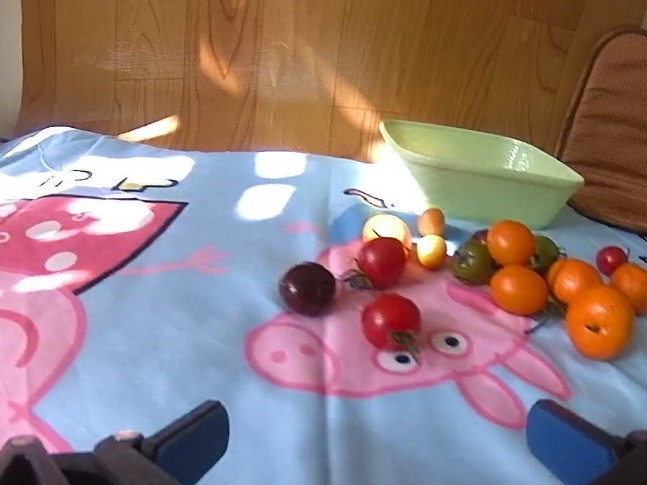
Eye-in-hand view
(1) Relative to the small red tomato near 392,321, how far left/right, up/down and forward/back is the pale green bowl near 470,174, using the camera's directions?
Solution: right 6.4 centimetres, then up 10.8 centimetres, then forward 13.7 centimetres
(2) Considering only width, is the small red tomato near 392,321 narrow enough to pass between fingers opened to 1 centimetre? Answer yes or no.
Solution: no
